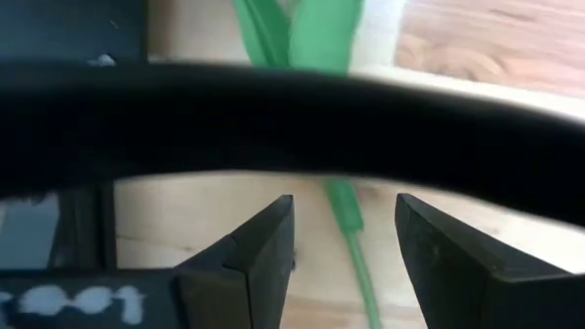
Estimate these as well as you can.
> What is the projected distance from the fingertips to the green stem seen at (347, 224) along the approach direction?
About 1.7 centimetres along the axis.
